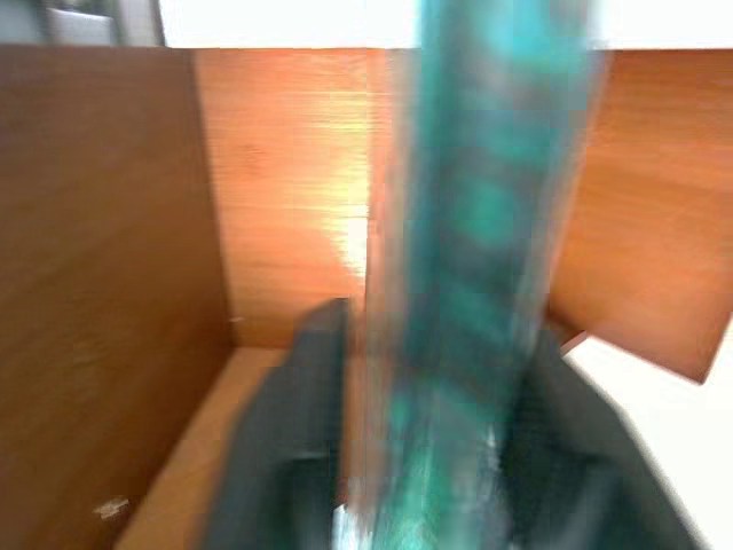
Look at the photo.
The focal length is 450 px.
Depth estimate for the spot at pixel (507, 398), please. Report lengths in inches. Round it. 3 inches
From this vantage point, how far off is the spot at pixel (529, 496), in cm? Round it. 7 centimeters
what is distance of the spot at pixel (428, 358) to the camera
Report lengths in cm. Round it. 7 centimeters
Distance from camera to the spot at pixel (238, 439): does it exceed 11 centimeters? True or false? False
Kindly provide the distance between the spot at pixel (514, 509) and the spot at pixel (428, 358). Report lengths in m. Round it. 0.03 meters
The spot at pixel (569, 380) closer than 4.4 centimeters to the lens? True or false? False
